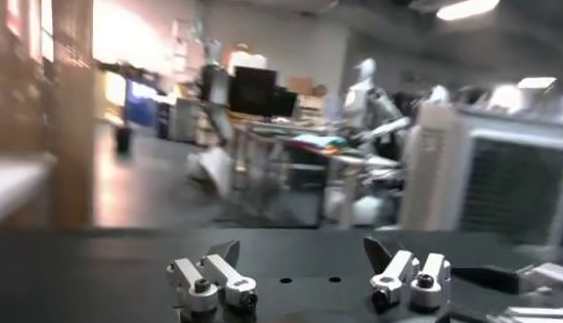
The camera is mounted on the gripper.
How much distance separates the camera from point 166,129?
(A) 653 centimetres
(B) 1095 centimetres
A
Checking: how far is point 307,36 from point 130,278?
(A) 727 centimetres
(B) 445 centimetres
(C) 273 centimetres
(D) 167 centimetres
A
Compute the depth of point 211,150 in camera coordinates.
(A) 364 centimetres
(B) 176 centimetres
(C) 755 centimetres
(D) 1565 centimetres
A
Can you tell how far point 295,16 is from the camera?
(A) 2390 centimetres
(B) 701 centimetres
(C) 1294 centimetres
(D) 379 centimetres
B
